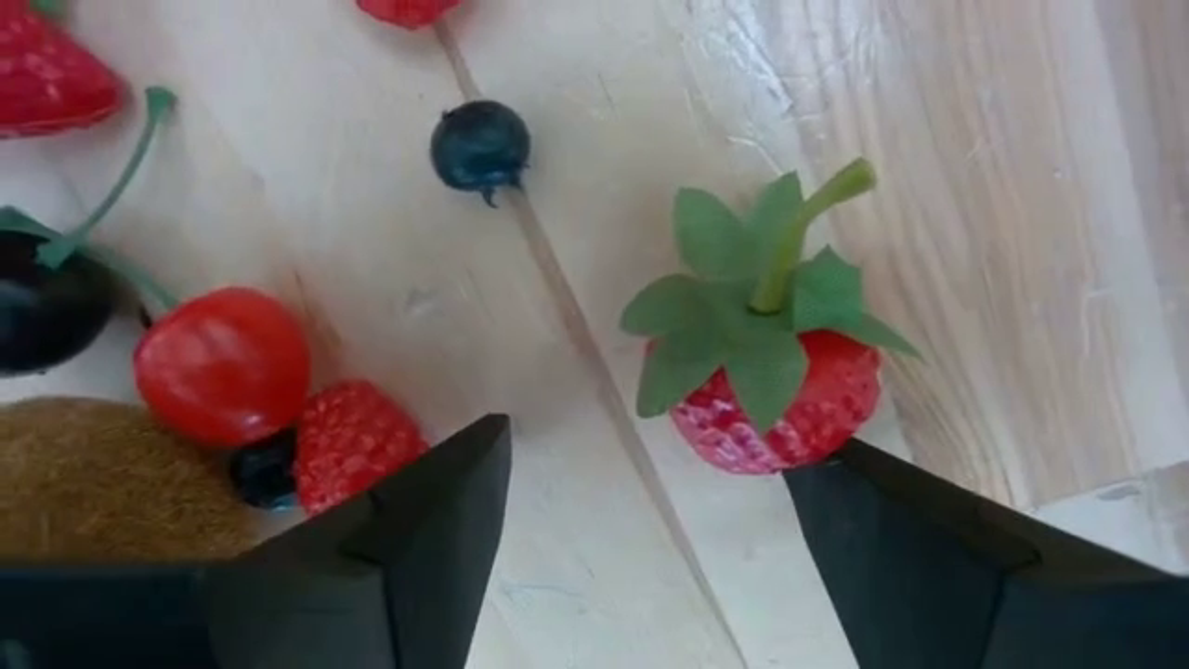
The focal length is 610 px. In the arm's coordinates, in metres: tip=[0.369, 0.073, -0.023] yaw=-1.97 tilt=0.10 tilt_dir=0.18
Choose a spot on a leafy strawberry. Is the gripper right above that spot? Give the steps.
Leafy strawberry: pixel (771, 402)
Where the gripper would land: (655, 440)
Error right in the picture ≈ 0.012 m
Error up in the picture ≈ 0.019 m
Picture right, in the arm's axes = (cos(yaw), sin(yaw)) = (cos(-1.97), sin(-1.97)) = (-0.389, -0.921)
Picture up, in the arm's axes = (-sin(yaw), cos(yaw)) = (0.921, -0.389)
Move = error right × picture right + error up × picture up = 0.012 × (-0.389, -0.921) + 0.019 × (0.921, -0.389) = (0.013, -0.018) m
Target = tip + move = (0.369, 0.073) + (0.013, -0.018) = (0.382, 0.055) m
Distance to move = √(0.013² + (-0.018)²) = 0.022 m
Lined up (within 0.02 m)? 0.022 ≥ 0.02, so no
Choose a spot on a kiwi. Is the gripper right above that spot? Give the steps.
Kiwi: pixel (93, 487)
Where the gripper would land: (655, 440)
Error right in the picture ≈ -0.082 m
Error up in the picture ≈ 0.003 m
Picture right, in the arm's axes = (cos(yaw), sin(yaw)) = (cos(-1.97), sin(-1.97)) = (-0.389, -0.921)
Picture up, in the arm's axes = (-sin(yaw), cos(yaw)) = (0.921, -0.389)
Move = error right × picture right + error up × picture up = -0.082 × (-0.389, -0.921) + 0.003 × (0.921, -0.389) = (0.035, 0.074) m
Target = tip + move = (0.369, 0.073) + (0.035, 0.074) = (0.404, 0.147) m
Distance to move = √(0.035² + 0.074²) = 0.082 m
Lined up (within 0.02 m)? 0.082 ≥ 0.02, so no
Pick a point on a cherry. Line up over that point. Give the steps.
Cherry: pixel (220, 363)
Where the gripper would land: (655, 440)
Error right in the picture ≈ -0.066 m
Error up in the picture ≈ 0.020 m
Picture right, in the arm's axes = (cos(yaw), sin(yaw)) = (cos(-1.97), sin(-1.97)) = (-0.389, -0.921)
Picture up, in the arm's axes = (-sin(yaw), cos(yaw)) = (0.921, -0.389)
Move = error right × picture right + error up × picture up = -0.066 × (-0.389, -0.921) + 0.020 × (0.921, -0.389) = (0.044, 0.053) m
Target = tip + move = (0.369, 0.073) + (0.044, 0.053) = (0.413, 0.126) m
Distance to move = √(0.044² + 0.053²) = 0.069 m
Lined up to begin with (within 0.02 m)? 0.069 ≥ 0.02, so no
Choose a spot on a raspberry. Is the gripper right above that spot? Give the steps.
Raspberry: pixel (353, 443)
Where the gripper would land: (655, 440)
Error right in the picture ≈ -0.048 m
Error up in the picture ≈ 0.006 m
Picture right, in the arm's axes = (cos(yaw), sin(yaw)) = (cos(-1.97), sin(-1.97)) = (-0.389, -0.921)
Picture up, in the arm's axes = (-sin(yaw), cos(yaw)) = (0.921, -0.389)
Move = error right × picture right + error up × picture up = -0.048 × (-0.389, -0.921) + 0.006 × (0.921, -0.389) = (0.024, 0.042) m
Target = tip + move = (0.369, 0.073) + (0.024, 0.042) = (0.393, 0.115) m
Distance to move = √(0.024² + 0.042²) = 0.048 m
Lined up (within 0.02 m)? 0.048 ≥ 0.02, so no
